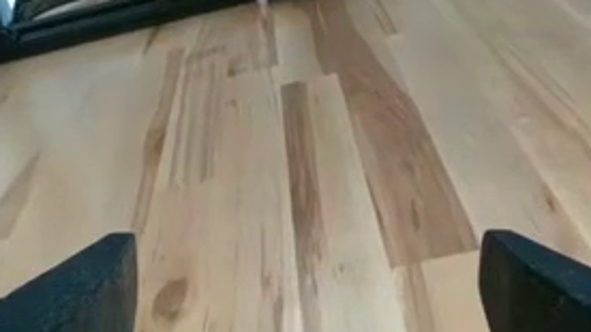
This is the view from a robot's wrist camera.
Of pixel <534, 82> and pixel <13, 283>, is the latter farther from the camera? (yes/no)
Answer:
no
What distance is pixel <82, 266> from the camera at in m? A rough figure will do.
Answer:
roughly 0.09 m
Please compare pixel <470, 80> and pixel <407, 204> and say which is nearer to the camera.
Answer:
pixel <407, 204>
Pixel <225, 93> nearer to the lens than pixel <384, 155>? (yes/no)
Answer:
no
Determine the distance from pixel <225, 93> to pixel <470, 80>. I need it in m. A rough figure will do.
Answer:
roughly 0.19 m
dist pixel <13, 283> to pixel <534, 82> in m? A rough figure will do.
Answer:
roughly 0.34 m
